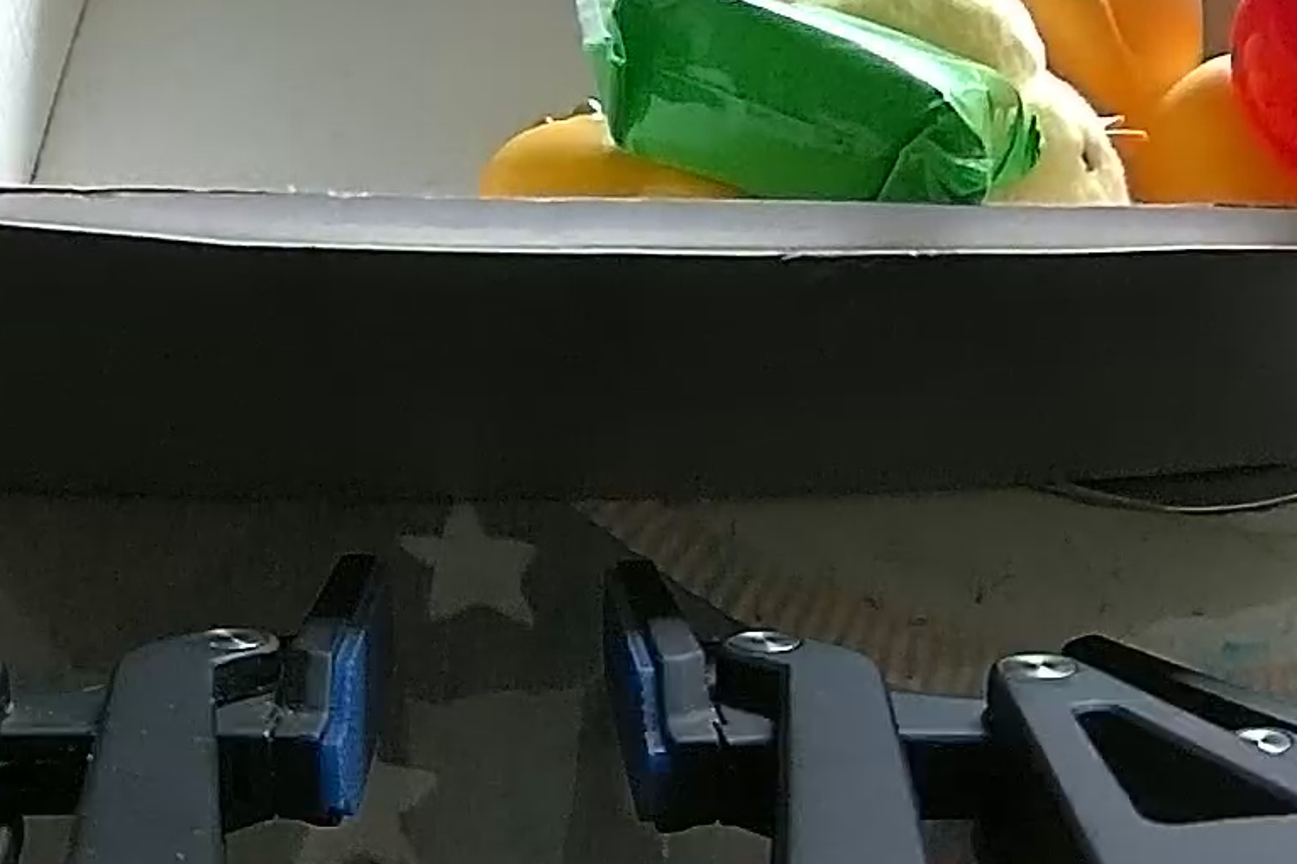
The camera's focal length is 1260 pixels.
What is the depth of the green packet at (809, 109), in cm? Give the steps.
Real size ≈ 6.0 cm
Endpoints: (579, 15), (993, 185)
Apparent size = √((993 - 579)² + (185 - 15)²) = 448 px
Depth = focal length · real size / apparent size = 1260 · 6.0 / 448 = 16.9 cm
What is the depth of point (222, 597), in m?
0.189
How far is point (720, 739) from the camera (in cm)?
9.7
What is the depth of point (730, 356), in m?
0.164
